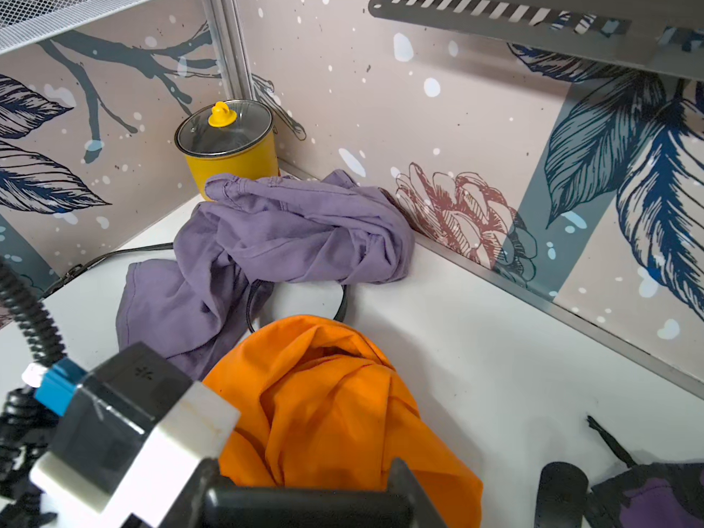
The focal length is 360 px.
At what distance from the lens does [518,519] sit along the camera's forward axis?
37.7 cm

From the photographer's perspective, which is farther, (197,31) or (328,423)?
(197,31)

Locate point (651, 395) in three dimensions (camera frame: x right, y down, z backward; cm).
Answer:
(33.1, 13.8, -45.8)

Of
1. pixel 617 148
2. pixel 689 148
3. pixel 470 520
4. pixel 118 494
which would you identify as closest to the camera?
pixel 118 494

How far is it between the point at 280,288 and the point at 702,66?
0.454 m

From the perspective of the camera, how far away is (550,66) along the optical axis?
413 millimetres

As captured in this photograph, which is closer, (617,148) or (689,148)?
(689,148)

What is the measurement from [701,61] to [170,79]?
0.673m

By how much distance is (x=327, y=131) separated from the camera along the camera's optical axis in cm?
65.9

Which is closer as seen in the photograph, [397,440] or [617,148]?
[397,440]

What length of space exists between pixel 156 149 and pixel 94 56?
167mm

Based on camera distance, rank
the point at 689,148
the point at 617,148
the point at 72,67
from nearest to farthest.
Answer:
1. the point at 689,148
2. the point at 617,148
3. the point at 72,67

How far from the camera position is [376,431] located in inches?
13.54

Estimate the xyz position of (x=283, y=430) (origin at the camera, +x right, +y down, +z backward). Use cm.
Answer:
(-6.6, 14.6, -33.3)

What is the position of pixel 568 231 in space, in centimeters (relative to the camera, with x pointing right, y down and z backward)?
(26.5, -3.8, -49.8)

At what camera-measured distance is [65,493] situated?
9.5cm

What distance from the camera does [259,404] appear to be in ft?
1.094

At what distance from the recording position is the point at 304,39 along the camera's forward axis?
0.576 metres

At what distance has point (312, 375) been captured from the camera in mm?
353

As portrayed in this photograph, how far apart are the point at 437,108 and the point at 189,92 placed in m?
0.453

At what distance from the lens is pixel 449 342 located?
1.619ft

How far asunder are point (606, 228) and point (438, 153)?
0.715ft

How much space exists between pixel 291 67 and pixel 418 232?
34.5 centimetres
